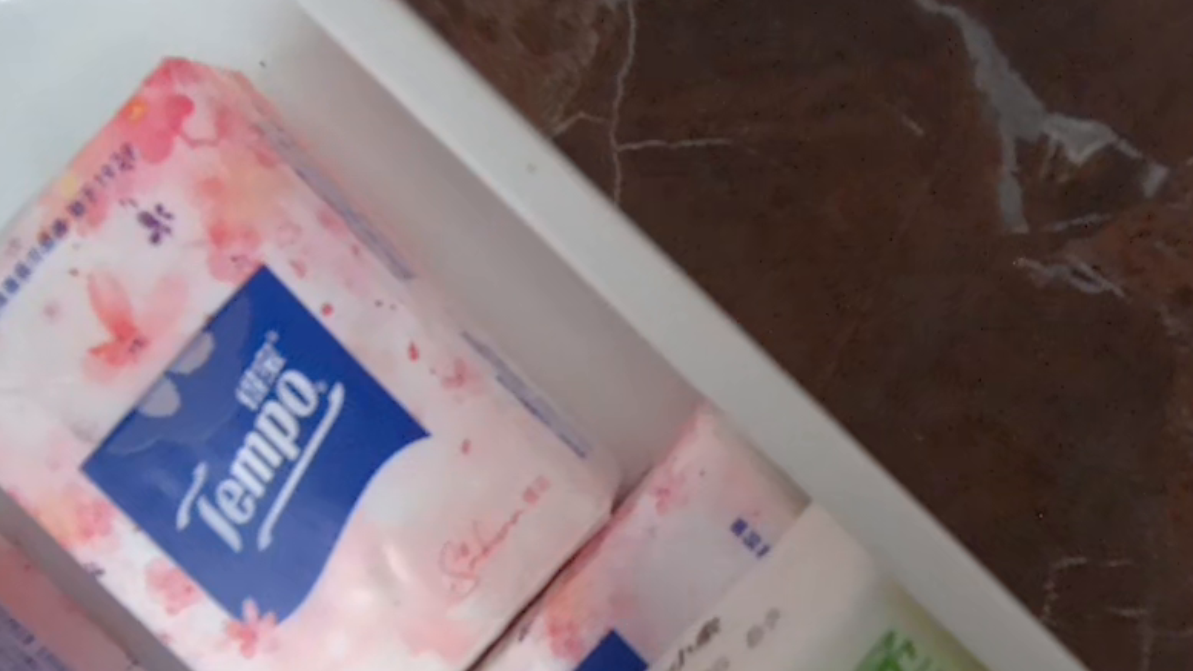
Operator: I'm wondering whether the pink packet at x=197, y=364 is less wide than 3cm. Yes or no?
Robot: No
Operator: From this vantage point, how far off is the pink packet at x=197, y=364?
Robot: 12.4cm, roughly.
